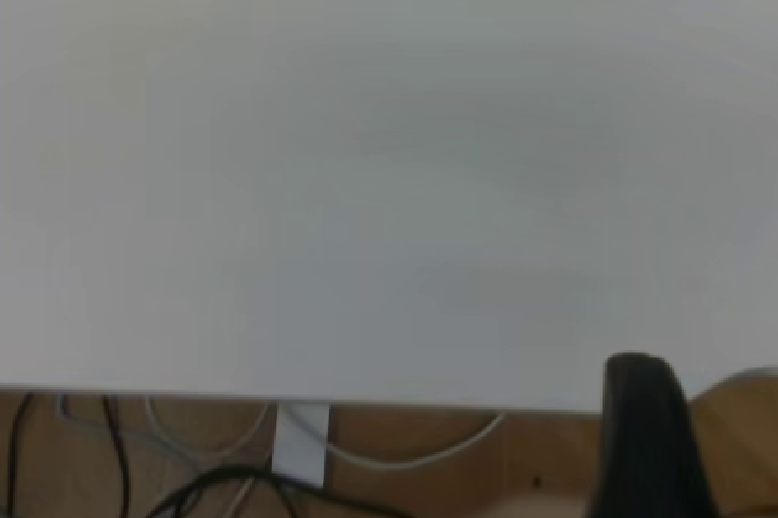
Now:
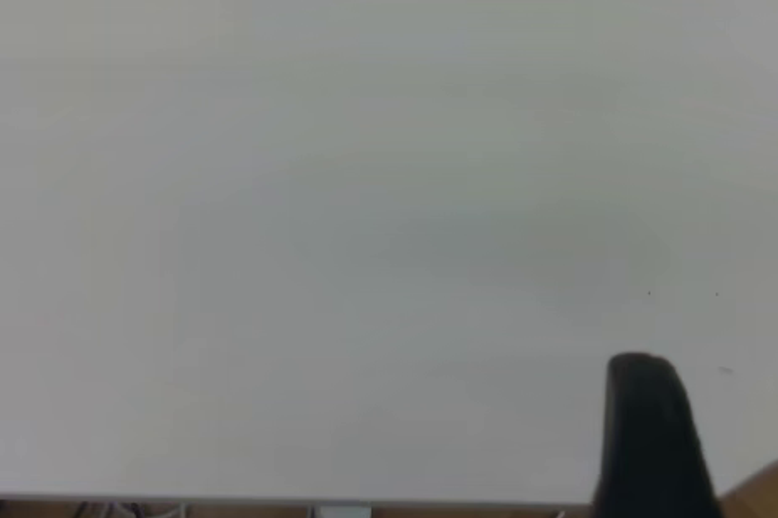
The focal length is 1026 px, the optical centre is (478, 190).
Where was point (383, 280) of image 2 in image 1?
[356, 182]
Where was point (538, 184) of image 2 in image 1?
[516, 90]
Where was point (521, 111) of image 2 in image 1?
[502, 13]
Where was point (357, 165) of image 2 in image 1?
[331, 62]
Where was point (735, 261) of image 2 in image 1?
[709, 176]
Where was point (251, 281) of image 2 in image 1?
[221, 178]
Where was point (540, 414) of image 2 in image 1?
[509, 322]
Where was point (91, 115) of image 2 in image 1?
out of view
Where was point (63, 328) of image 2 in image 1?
[26, 218]
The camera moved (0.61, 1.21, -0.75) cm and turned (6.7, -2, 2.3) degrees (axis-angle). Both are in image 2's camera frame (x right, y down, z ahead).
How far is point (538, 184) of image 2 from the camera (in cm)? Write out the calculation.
In image 1: (516, 90)
Lens distortion: small
Corrected for the turn = (516, 90) rotated by (-6.7, 2, -2.3) degrees = (550, 208)
Parallax in y = 208 − 184 = 24 px
Pixels from centre = 208 − 190 = 18 px
Depth = (focal length × move down − pixels from centre × move ahead) ÷ parallax = (1026 × 1.21 − 18 × (-0.75)) ÷ 24 = (1241.46 − (-13.5)) ÷ 24 = 1254.96 ÷ 24 = 52.3 cm
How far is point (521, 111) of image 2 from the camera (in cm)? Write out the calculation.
In image 1: (502, 13)
Lens distortion: small
Corrected for the turn = (502, 13) rotated by (-6.7, 2, -2.3) degrees = (533, 133)
Parallax in y = 133 − 111 = 22 px
Pixels from centre = 133 − 190 = -57 px
Depth = (focal length × move down − pixels from centre × move ahead) ÷ parallax = (1026 × 1.21 − (-57) × (-0.75)) ÷ 22 = (1241.46 − 42.75) ÷ 22 = 1198.71 ÷ 22 = 54.5 cm
